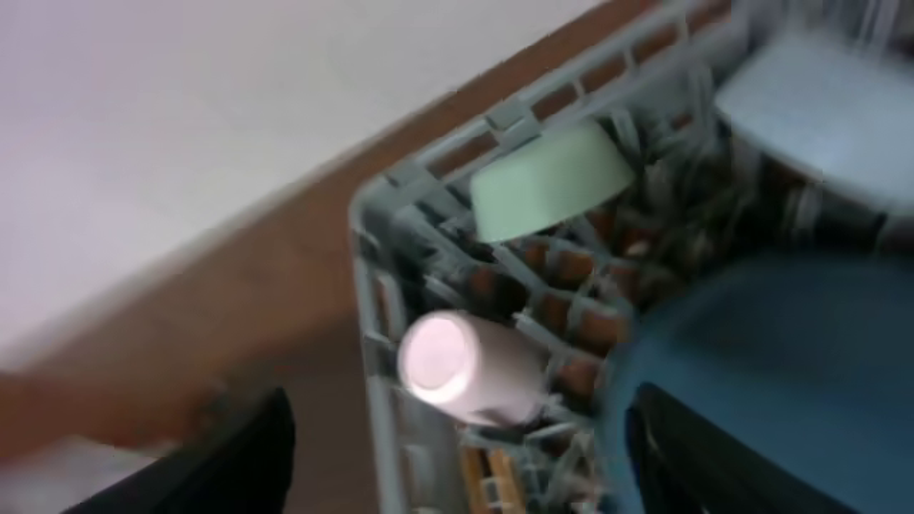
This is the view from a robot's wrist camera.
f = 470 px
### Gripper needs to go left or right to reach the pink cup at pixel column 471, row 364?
Right.

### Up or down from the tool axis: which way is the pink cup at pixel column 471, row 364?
Down.

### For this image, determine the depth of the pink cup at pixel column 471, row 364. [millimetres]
269 mm.

